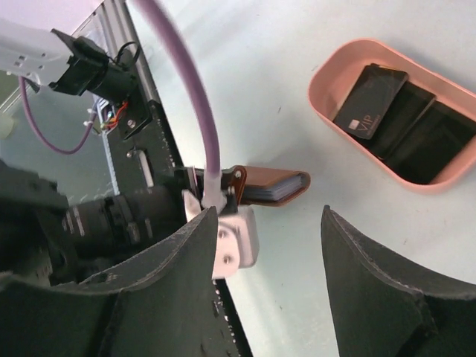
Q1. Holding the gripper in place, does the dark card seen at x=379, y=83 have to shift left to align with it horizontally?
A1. Yes

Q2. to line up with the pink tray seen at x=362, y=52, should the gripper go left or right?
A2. right

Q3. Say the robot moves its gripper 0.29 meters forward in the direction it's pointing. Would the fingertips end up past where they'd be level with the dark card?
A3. Yes

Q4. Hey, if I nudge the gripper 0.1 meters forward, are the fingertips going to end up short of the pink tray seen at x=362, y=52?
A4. Yes

